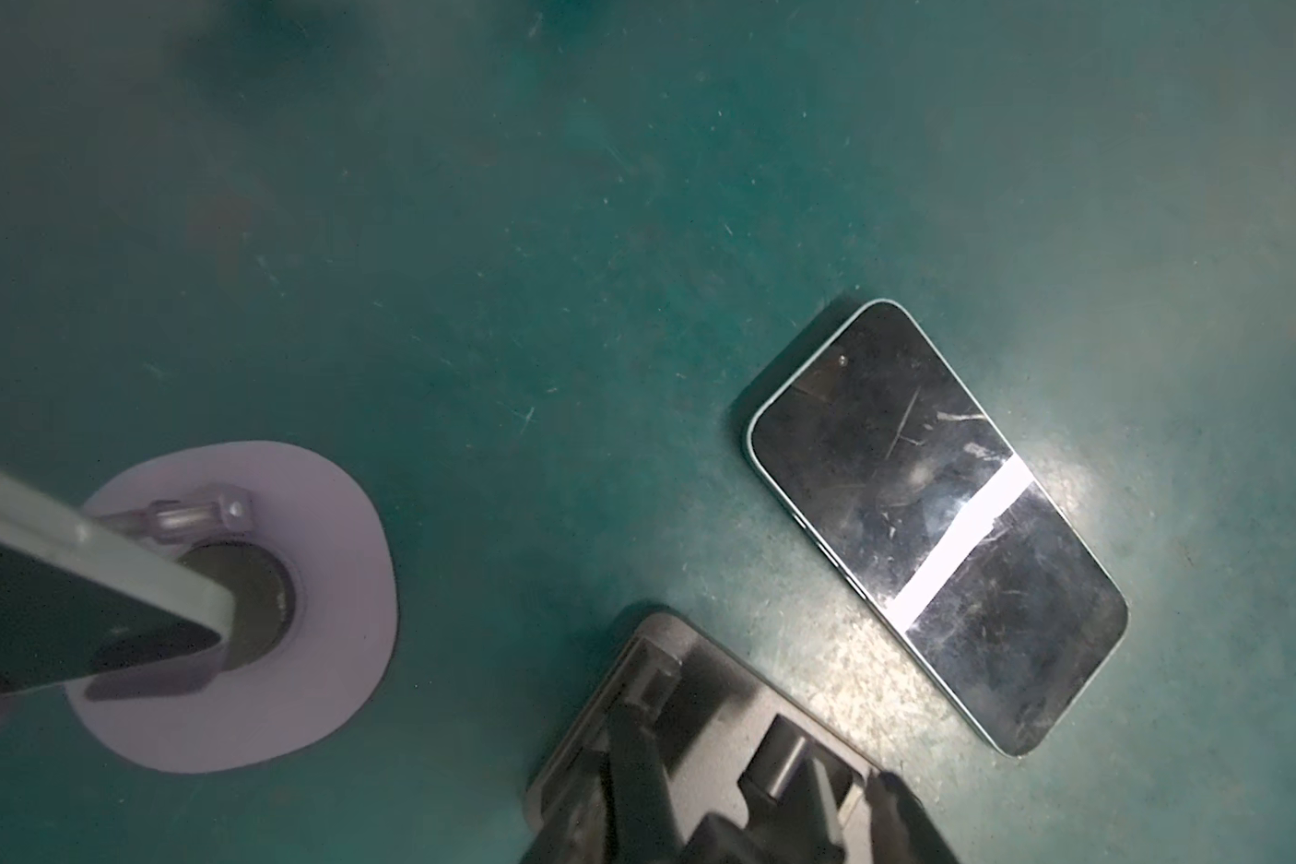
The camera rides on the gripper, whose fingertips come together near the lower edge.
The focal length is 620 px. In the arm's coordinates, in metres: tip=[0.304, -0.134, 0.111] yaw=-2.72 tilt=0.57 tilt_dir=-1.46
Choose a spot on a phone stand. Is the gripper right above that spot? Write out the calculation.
Phone stand: pixel (677, 668)
Spot straight below the gripper: (733, 820)
Error right in the picture ≈ 0.000 m
Error up in the picture ≈ 0.001 m
Picture right, in the arm's axes = (cos(yaw), sin(yaw)) = (cos(-2.72), sin(-2.72)) = (-0.912, -0.409)
Picture up, in the arm's axes = (-sin(yaw), cos(yaw)) = (0.409, -0.912)
Move = error right · picture right + error up · picture up = 0.000 · (-0.912, -0.409) + 0.001 · (0.409, -0.912) = (0.000, -0.001) m
Target = tip + move = (0.304, -0.134) + (0.000, -0.001) = (0.304, -0.135) m
Length of the move = √(0.000² + (-0.001)²) = 0.001 m
Lined up (within 0.02 m)? 0.001 < 0.02, so yes
